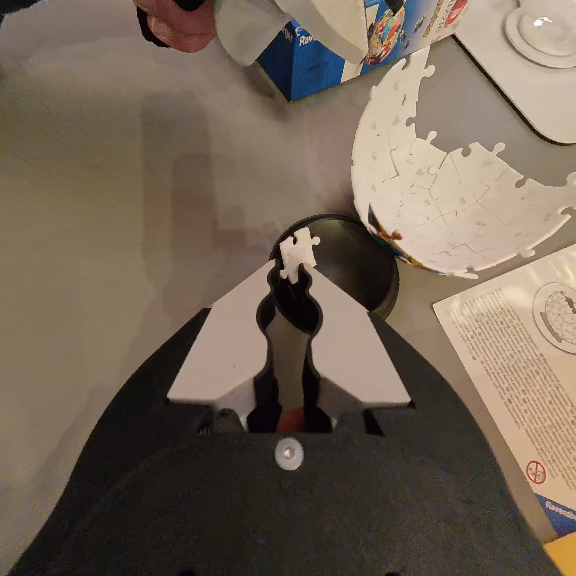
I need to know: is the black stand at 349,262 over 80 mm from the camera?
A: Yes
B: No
A
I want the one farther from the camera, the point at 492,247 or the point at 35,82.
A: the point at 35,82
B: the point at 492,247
A
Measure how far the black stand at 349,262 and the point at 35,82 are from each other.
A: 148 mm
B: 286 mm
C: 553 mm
B
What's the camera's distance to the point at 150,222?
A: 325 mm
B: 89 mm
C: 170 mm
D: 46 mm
C
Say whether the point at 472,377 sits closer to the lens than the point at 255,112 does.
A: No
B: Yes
B
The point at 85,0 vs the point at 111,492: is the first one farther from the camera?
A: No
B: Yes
B
